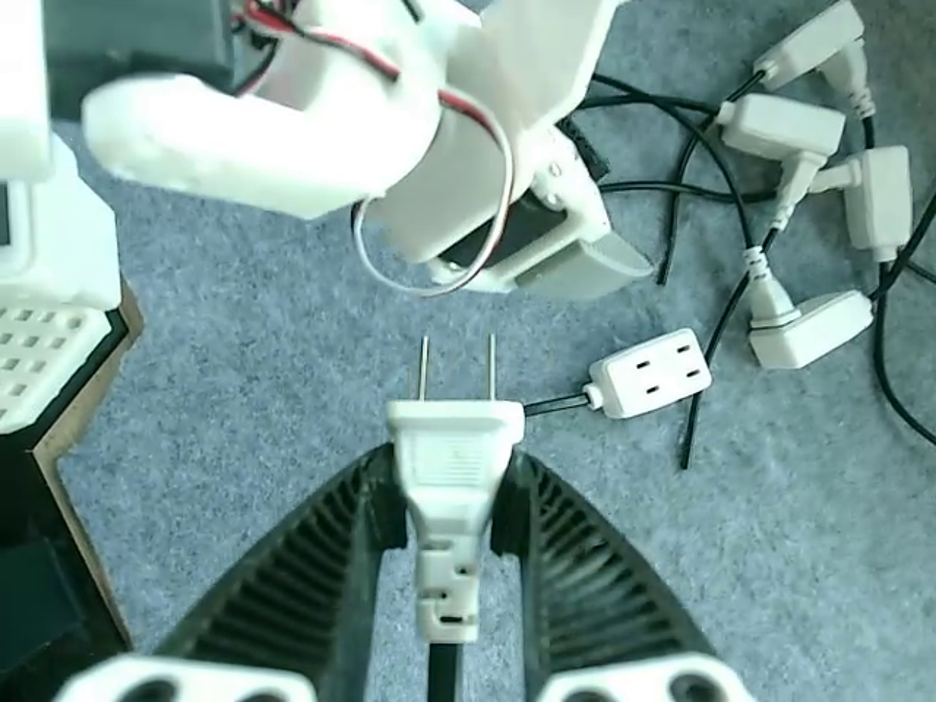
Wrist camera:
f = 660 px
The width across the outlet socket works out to 29 mm.
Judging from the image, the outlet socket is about 56 mm long.
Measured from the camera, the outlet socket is 289 mm away.
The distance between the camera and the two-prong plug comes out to 121 mm.
